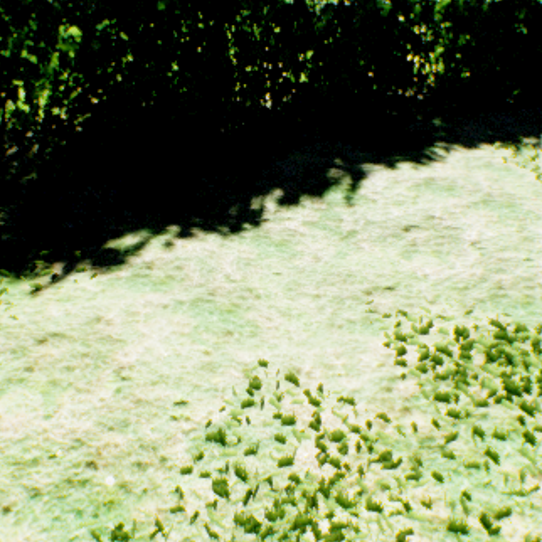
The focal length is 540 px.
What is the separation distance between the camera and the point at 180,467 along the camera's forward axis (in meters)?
3.07

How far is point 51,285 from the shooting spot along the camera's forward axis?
15.1 feet

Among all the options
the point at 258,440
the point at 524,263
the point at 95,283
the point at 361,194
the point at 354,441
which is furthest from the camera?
the point at 361,194

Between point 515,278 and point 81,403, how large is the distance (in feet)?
13.7

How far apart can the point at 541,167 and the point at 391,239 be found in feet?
12.7

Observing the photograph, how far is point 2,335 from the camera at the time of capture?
12.9 feet

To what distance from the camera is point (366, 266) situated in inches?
215

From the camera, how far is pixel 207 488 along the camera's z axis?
2.98 metres

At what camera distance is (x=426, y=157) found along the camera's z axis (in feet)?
25.8

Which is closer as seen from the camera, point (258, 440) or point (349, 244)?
point (258, 440)

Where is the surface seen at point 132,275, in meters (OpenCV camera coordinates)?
(-1.28, 0.03, 4.86)

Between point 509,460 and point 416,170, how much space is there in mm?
4625

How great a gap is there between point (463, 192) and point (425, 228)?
1.07 metres

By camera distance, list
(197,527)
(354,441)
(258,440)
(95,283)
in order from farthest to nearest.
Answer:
(95,283), (354,441), (258,440), (197,527)

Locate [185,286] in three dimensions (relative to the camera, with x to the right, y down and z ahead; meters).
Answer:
(-0.76, 0.14, 4.73)

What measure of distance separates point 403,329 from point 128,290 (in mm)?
2358

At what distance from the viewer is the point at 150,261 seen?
16.5 ft

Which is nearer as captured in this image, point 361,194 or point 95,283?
point 95,283

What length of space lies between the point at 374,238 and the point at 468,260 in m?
0.99

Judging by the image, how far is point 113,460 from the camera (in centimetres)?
307

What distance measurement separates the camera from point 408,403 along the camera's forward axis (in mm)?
3785

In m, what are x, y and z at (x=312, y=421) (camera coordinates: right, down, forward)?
(0.25, 0.94, 3.45)

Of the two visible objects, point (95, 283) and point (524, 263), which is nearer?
point (95, 283)
